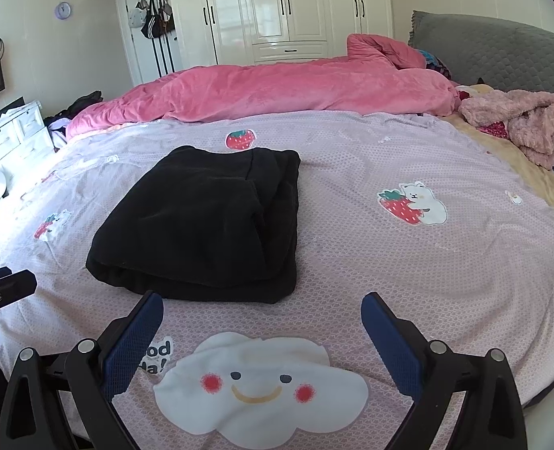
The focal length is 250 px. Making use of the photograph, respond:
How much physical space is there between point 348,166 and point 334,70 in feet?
1.134

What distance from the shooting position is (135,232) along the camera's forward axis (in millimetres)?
203

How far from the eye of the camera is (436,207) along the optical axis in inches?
10.68

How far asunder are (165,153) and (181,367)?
419 mm

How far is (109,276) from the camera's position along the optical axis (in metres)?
0.196

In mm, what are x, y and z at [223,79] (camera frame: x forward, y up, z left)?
(548, 377, 133)

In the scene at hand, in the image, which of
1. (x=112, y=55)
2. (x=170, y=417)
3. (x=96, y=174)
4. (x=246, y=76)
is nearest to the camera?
(x=170, y=417)

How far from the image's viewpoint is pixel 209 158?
328 millimetres

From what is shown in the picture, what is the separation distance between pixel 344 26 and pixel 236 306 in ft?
9.504

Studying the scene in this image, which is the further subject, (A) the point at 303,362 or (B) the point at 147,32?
(B) the point at 147,32

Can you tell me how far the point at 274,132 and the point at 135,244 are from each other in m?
0.350

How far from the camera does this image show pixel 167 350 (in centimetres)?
16.4

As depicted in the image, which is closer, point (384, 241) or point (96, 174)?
point (384, 241)

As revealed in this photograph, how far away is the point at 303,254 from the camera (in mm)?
229

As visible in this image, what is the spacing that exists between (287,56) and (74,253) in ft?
8.889

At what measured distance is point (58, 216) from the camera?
0.329 metres

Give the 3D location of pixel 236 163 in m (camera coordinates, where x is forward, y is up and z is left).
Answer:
(0.307, 0.079, 0.051)

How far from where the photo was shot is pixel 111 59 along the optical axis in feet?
6.801

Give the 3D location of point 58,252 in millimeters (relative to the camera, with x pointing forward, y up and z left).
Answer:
(255, -40, 320)

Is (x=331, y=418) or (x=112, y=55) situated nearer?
(x=331, y=418)

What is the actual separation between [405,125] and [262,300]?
0.507 metres

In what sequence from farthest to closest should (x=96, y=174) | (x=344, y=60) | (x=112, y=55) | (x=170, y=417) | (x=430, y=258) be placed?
(x=112, y=55) > (x=344, y=60) > (x=96, y=174) > (x=430, y=258) > (x=170, y=417)

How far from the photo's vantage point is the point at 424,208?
271 millimetres
